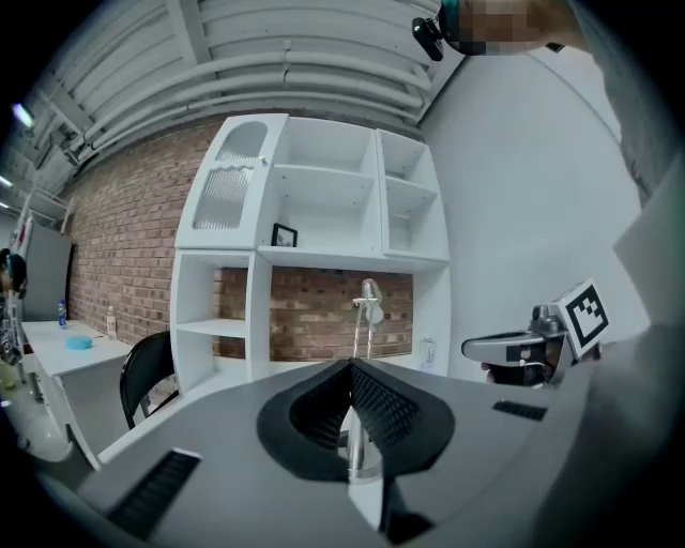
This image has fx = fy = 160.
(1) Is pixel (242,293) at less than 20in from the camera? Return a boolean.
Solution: False
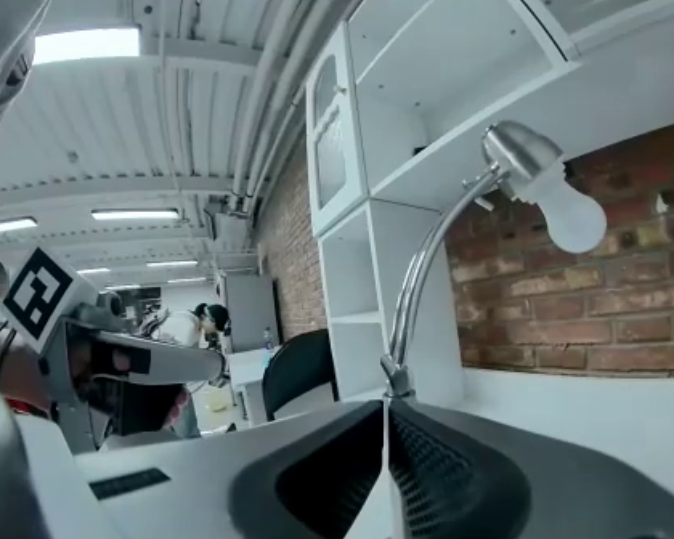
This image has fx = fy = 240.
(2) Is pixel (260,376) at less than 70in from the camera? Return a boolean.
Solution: True
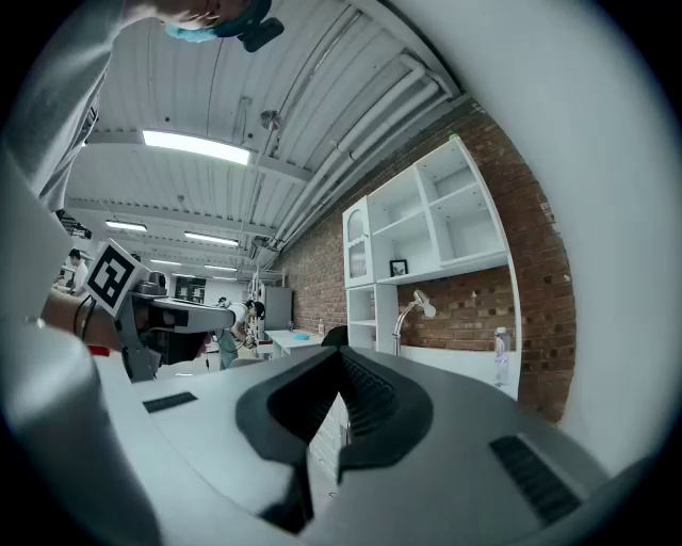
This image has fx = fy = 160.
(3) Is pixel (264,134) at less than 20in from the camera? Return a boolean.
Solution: False
